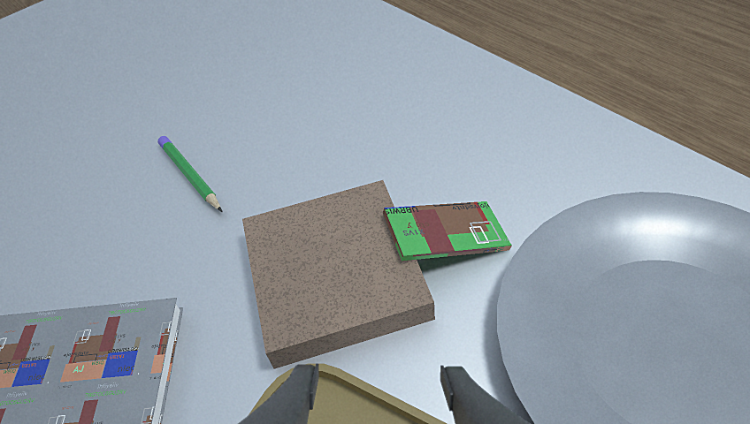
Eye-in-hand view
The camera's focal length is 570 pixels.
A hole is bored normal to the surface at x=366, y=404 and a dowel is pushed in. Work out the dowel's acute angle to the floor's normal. Approx. 1°.
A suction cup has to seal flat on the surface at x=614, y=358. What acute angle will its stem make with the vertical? Approx. 0°.
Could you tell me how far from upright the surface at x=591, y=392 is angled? Approx. 69°.
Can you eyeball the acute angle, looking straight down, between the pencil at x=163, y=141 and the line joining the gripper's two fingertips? Approx. 52°.
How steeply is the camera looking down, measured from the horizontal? Approx. 49°.
